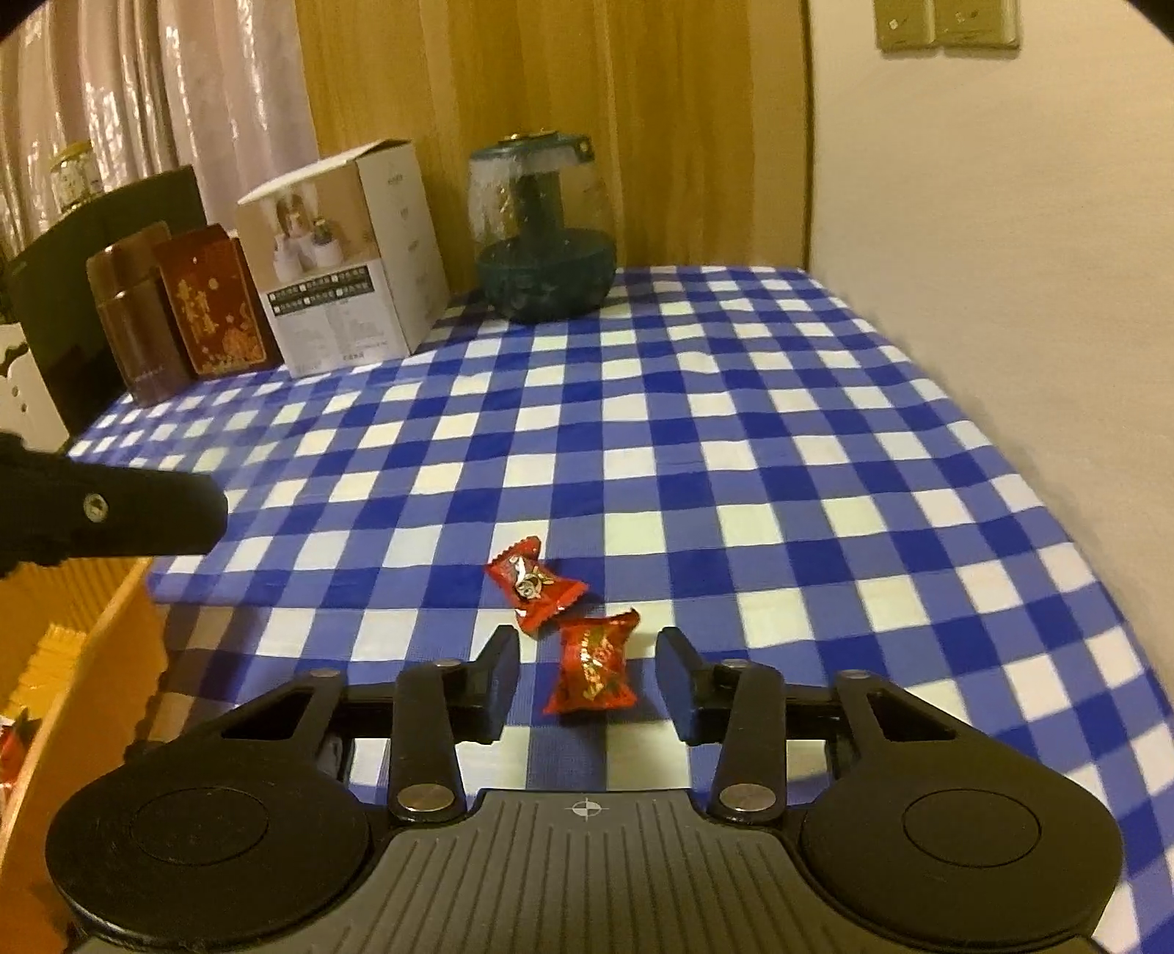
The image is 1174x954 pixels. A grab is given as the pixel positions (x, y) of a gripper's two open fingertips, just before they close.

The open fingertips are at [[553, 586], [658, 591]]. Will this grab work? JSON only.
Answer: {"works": false, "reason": "misses"}

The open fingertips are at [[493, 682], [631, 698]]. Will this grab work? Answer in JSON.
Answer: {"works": false, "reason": "slips"}

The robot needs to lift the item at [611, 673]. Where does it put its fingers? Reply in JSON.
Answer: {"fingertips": [[528, 667], [660, 671]]}

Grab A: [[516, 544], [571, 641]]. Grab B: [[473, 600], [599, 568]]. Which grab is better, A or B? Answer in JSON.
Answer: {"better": "B", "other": "blocked"}

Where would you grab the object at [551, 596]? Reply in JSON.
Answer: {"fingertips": [[483, 616], [587, 564]]}

